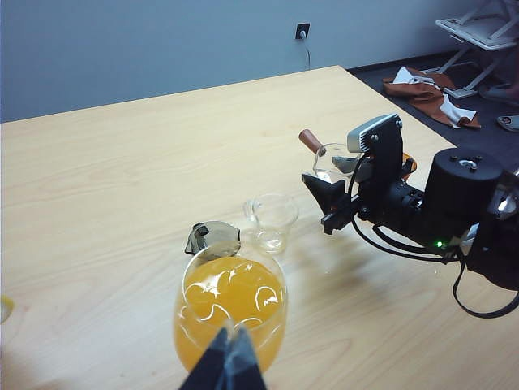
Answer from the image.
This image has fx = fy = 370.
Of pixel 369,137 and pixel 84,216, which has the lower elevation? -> Pixel 84,216.
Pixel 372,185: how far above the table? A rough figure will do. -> 120 millimeters.
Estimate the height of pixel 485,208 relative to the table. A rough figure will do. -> 172 millimeters.
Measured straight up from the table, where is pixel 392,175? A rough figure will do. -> 132 millimeters.
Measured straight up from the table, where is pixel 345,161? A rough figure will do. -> 122 millimeters.
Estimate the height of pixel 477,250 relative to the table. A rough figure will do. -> 129 millimeters.
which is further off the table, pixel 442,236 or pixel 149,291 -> Pixel 442,236.
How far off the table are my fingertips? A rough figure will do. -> 299 millimeters.
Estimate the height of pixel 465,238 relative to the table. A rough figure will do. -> 131 millimeters.
